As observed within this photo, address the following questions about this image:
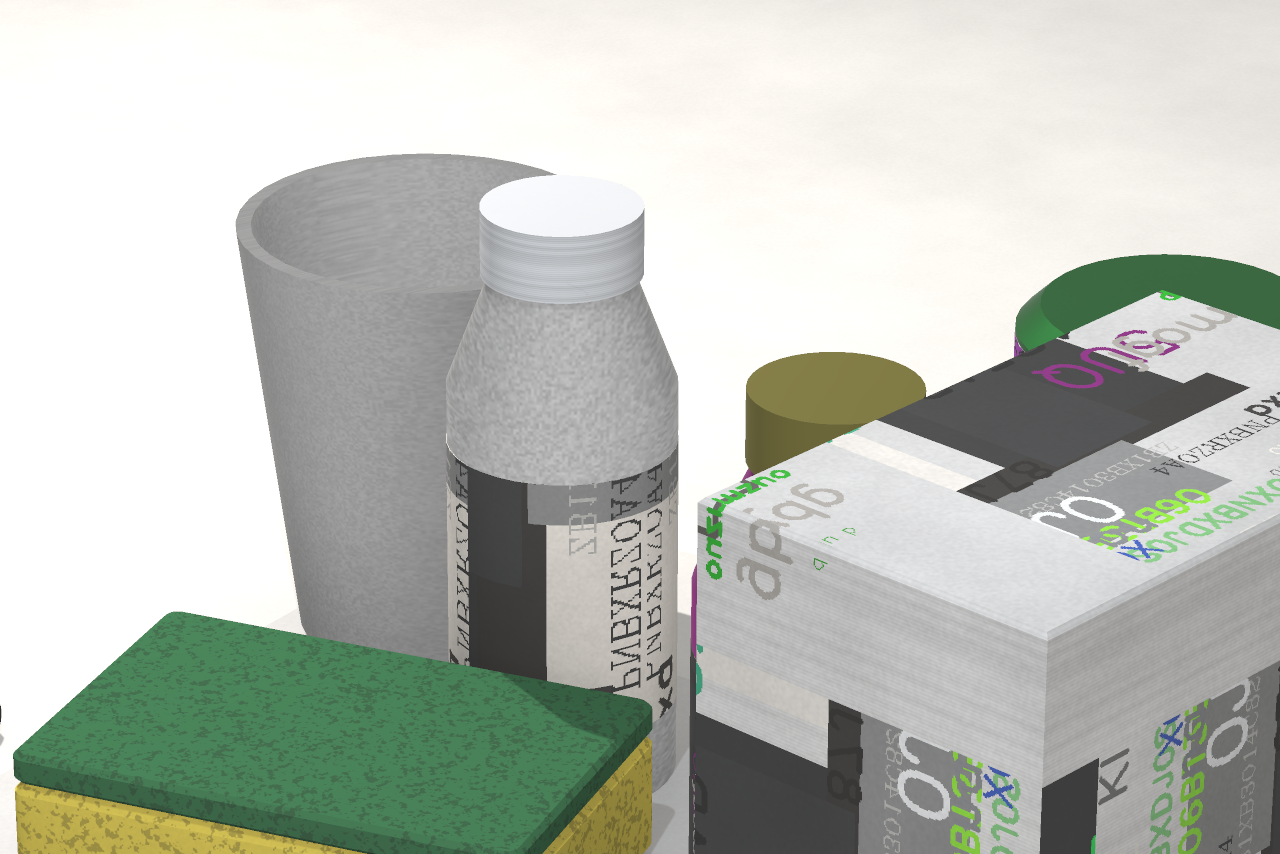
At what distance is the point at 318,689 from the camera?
101.1cm

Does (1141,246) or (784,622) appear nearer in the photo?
(784,622)

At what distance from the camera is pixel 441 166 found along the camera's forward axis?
110.4 cm

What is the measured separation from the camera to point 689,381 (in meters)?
1.216

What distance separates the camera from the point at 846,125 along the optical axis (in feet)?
4.457

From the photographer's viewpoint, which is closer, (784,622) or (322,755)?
(784,622)

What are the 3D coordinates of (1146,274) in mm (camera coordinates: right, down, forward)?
(84, -25, 923)

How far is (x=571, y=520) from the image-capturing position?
3.305 feet

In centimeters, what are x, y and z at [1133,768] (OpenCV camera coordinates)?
(6.7, 4.6, 75.5)

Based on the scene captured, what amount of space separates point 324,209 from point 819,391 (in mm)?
205

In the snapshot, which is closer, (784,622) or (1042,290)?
(784,622)

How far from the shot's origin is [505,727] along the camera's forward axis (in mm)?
998

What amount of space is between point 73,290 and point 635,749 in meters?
0.301

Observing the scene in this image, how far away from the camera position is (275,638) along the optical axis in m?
1.030

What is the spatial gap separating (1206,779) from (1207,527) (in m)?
0.036

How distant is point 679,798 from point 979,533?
0.288m

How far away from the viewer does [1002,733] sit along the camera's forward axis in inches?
29.19
